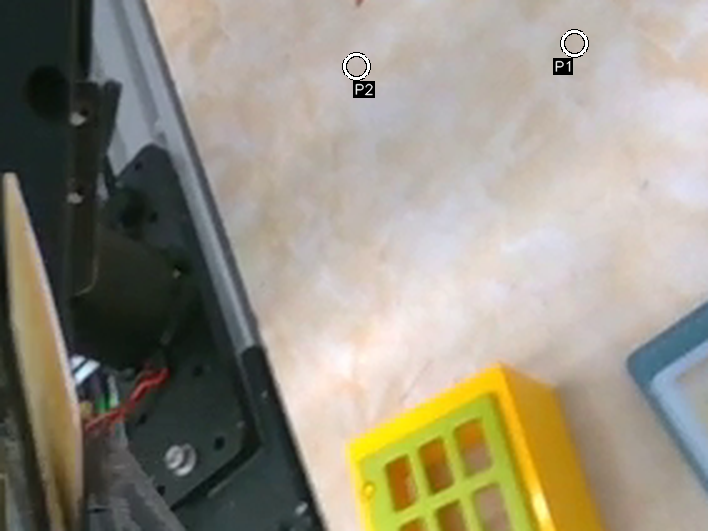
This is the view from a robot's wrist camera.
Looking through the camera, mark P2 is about 49.9 centimeters away.
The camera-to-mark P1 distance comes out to 42.4 centimeters.
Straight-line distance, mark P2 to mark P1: 10.8 centimeters.
